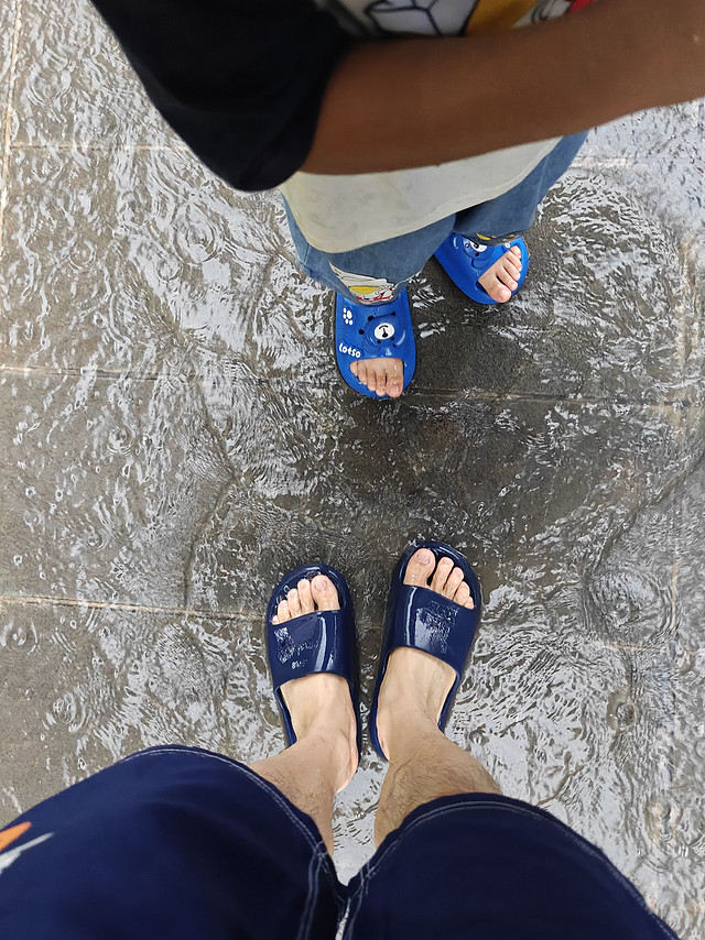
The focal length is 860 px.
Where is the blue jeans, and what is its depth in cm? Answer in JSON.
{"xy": [427, 239], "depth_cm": 69.4}
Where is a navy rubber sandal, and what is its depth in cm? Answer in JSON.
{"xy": [427, 625], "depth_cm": 103.0}
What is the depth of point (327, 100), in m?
0.495
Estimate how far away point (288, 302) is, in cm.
103.9
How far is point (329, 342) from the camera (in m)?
1.035
